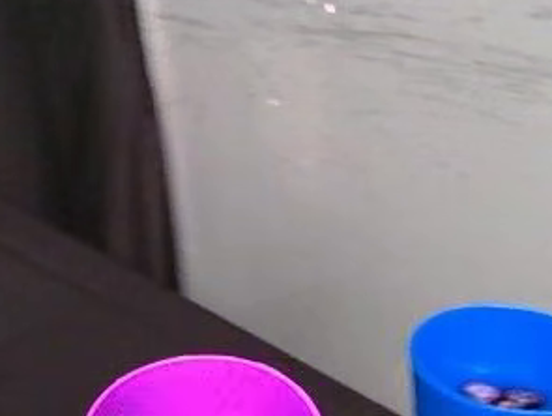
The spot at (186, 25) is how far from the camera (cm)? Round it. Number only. 92
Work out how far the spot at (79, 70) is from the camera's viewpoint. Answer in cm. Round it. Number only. 89
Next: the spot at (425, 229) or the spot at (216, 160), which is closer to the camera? spot at (425, 229)
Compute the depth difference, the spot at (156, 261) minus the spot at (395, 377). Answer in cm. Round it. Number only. 19
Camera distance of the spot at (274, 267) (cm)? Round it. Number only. 95
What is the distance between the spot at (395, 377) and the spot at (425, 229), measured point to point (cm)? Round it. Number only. 20
